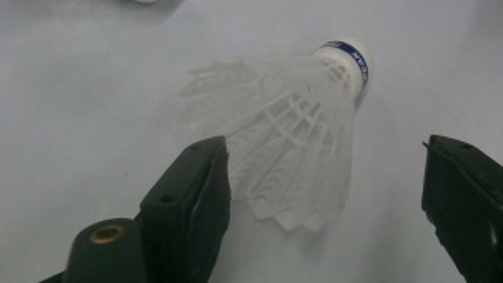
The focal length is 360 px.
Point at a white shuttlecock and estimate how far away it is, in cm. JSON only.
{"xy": [272, 102], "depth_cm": 15.3}
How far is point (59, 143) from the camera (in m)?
0.13
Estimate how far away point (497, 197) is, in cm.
7.2
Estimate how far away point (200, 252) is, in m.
0.07
